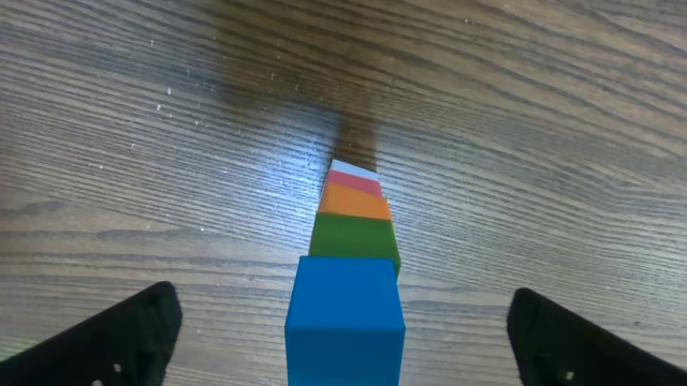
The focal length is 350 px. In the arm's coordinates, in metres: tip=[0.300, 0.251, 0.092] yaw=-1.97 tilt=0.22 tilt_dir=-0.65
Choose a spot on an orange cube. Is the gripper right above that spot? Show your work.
Orange cube: pixel (352, 201)
Spot straight below the gripper: (345, 300)
Gap right in the picture ≈ 0.002 m
Gap up in the picture ≈ 0.013 m
Picture right, in the arm's axes = (cos(yaw), sin(yaw)) = (cos(-1.97), sin(-1.97)) = (-0.389, -0.921)
Picture up, in the arm's axes = (-sin(yaw), cos(yaw)) = (0.921, -0.389)
Move = gap right · picture right + gap up · picture up = 0.002 · (-0.389, -0.921) + 0.013 · (0.921, -0.389) = (0.011, -0.007) m
Target = tip + move = (0.300, 0.251) + (0.011, -0.007) = (0.311, 0.244) m
Length of the move = √(0.011² + (-0.007)²) = 0.013 m
Lined up (within 0.02 m)? 0.013 < 0.02, so yes
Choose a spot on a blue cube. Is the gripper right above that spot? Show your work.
Blue cube: pixel (344, 311)
Spot straight below the gripper: (345, 300)
Gap right in the picture ≈ 0.000 m
Gap up in the picture ≈ 0.003 m
Picture right, in the arm's axes = (cos(yaw), sin(yaw)) = (cos(-1.97), sin(-1.97)) = (-0.389, -0.921)
Picture up, in the arm's axes = (-sin(yaw), cos(yaw)) = (0.921, -0.389)
Move = gap right · picture right + gap up · picture up = 0.000 · (-0.389, -0.921) + 0.003 · (0.921, -0.389) = (0.003, -0.001) m
Target = tip + move = (0.300, 0.251) + (0.003, -0.001) = (0.303, 0.250) m
Length of the move = √(0.003² + (-0.001)²) = 0.003 m
Lined up (within 0.02 m)? 0.003 < 0.02, so yes
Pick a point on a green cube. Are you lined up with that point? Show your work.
Green cube: pixel (352, 233)
Spot straight below the gripper: (345, 300)
Gap right in the picture ≈ 0.002 m
Gap up in the picture ≈ 0.010 m
Picture right, in the arm's axes = (cos(yaw), sin(yaw)) = (cos(-1.97), sin(-1.97)) = (-0.389, -0.921)
Picture up, in the arm's axes = (-sin(yaw), cos(yaw)) = (0.921, -0.389)
Move = gap right · picture right + gap up · picture up = 0.002 · (-0.389, -0.921) + 0.010 · (0.921, -0.389) = (0.008, -0.006) m
Target = tip + move = (0.300, 0.251) + (0.008, -0.006) = (0.308, 0.245) m
Length of the move = √(0.008² + (-0.006)²) = 0.010 m
Lined up (within 0.02 m)? 0.010 < 0.02, so yes
